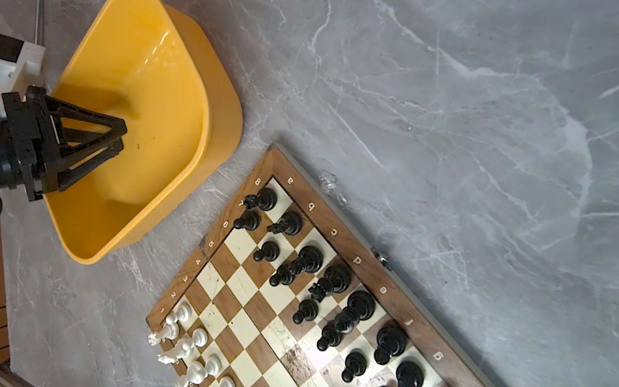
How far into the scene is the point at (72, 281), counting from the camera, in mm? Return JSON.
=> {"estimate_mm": 481}
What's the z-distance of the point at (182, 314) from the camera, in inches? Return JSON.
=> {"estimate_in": 14.1}
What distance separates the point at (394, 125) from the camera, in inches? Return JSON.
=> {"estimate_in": 11.0}
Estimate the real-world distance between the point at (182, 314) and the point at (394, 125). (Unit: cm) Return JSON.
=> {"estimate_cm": 25.2}
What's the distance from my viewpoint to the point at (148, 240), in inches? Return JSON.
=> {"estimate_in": 16.0}
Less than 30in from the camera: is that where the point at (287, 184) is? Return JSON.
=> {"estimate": true}
